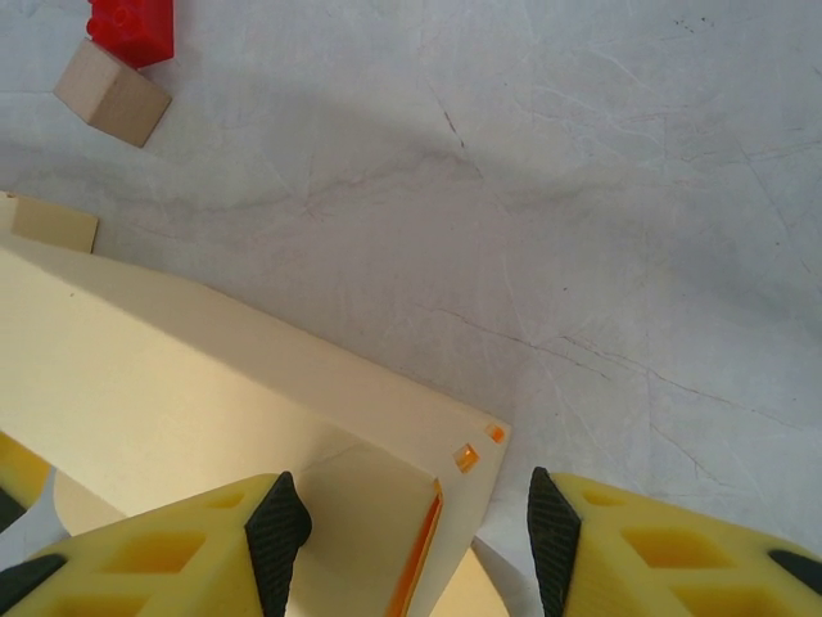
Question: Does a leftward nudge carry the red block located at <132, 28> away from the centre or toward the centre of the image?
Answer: away from the centre

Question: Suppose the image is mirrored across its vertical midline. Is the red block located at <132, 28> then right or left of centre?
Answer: right

